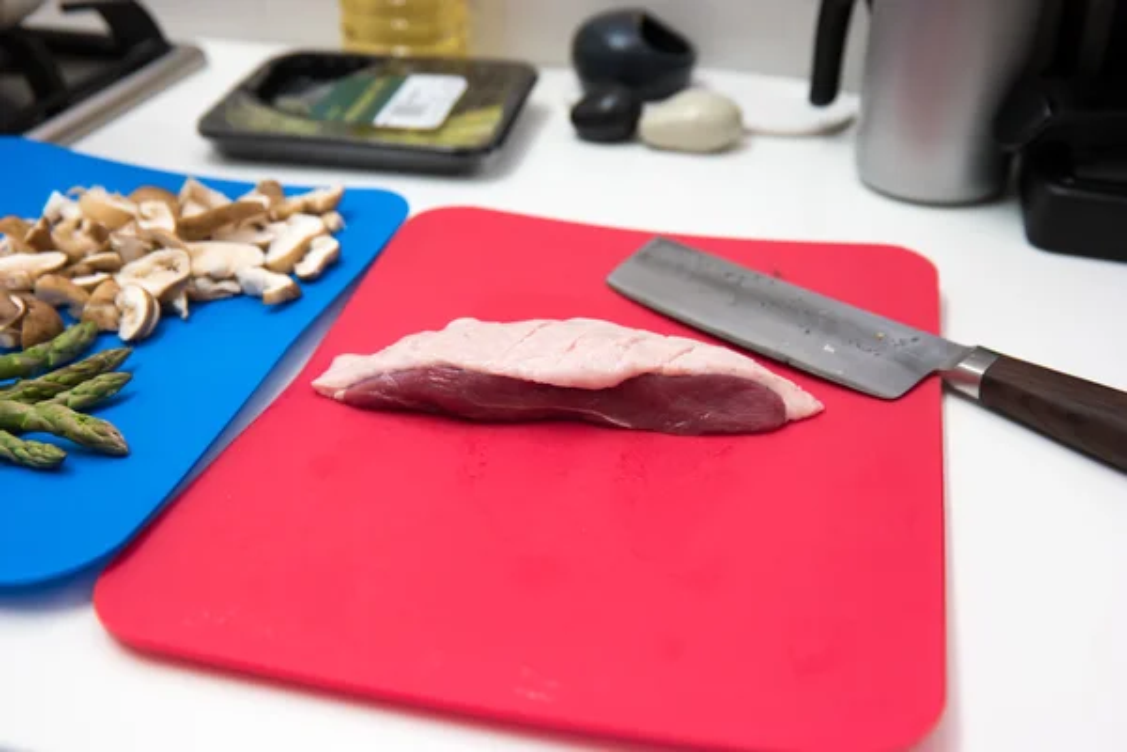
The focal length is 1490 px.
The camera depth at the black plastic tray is 77.5 centimeters.
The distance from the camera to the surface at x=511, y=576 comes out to 52.0 centimeters.
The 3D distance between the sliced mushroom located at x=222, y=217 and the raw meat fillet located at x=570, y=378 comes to 20.9 centimeters.
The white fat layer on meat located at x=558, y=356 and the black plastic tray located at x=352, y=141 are 25.2 centimeters apart.
